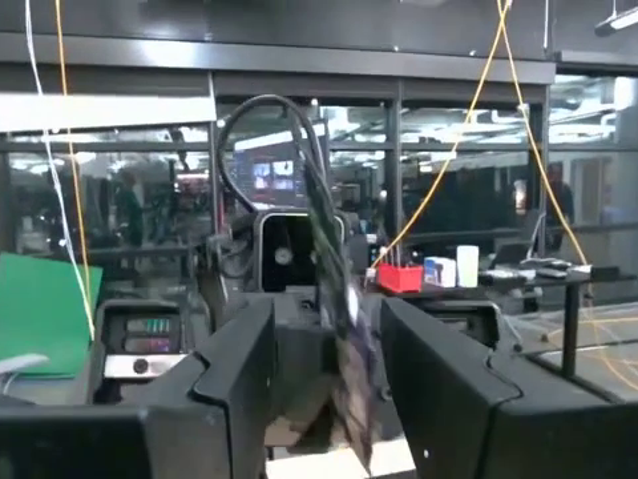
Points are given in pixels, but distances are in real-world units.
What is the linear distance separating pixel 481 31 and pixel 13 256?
13.678 feet

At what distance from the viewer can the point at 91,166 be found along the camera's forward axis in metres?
3.302

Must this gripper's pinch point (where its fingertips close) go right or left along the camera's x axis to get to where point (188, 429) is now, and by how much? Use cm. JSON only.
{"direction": "left", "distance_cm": 1.7}

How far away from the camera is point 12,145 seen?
3.127 meters

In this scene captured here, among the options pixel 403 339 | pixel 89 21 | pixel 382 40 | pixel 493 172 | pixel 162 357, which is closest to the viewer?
pixel 403 339

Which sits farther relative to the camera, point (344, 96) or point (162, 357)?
point (344, 96)

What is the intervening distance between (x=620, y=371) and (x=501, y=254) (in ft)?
4.196

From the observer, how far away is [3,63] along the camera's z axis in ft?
9.875

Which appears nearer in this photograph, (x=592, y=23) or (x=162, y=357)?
(x=162, y=357)

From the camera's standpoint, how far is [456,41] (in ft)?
12.122

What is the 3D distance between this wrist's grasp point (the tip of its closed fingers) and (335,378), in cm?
2.5

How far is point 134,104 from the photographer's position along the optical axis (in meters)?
3.282

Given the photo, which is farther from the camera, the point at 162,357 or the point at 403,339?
the point at 162,357

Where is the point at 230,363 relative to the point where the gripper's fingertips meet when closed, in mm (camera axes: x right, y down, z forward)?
(-18, 2, -41)

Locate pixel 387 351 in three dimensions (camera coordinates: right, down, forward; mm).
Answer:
(16, 26, 100)

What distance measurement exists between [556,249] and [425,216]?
1.404 meters

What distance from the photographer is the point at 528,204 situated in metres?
4.029

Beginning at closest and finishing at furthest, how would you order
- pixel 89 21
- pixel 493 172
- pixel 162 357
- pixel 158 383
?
pixel 158 383, pixel 162 357, pixel 89 21, pixel 493 172

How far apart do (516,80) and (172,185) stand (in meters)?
3.106

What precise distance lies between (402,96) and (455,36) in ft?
2.256

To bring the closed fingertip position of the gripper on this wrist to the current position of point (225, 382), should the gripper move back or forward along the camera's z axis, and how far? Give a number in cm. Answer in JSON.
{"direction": "back", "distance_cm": 4.7}

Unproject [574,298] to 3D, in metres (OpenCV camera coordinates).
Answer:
(1.721, 0.400, 2.989)

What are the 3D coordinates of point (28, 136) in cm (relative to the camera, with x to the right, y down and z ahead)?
(-224.5, -79.6, 314.8)

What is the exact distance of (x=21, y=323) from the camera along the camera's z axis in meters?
2.821

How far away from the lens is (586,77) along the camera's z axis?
4207 millimetres

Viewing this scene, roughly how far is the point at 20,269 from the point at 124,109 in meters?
1.426

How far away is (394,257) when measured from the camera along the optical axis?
8.556 ft
